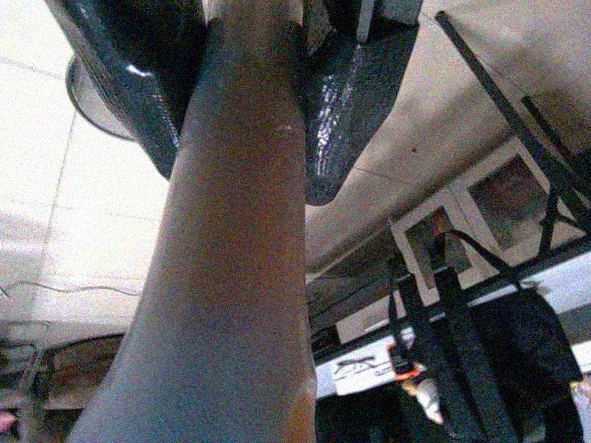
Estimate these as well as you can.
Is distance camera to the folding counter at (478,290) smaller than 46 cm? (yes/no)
No.

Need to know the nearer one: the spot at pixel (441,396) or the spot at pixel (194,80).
spot at pixel (194,80)

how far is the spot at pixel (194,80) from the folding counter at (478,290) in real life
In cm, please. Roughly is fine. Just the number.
73

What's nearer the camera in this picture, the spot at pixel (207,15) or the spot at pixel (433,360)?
spot at pixel (207,15)

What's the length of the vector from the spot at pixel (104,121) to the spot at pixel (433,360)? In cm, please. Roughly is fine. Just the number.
73

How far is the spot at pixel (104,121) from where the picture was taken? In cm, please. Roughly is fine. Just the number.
69

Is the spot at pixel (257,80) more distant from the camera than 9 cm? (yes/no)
No.

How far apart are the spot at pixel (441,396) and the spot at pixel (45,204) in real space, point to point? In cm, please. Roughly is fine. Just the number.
115

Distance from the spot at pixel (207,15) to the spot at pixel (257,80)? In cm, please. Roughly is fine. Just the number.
2

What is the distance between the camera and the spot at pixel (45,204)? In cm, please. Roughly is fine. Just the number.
111

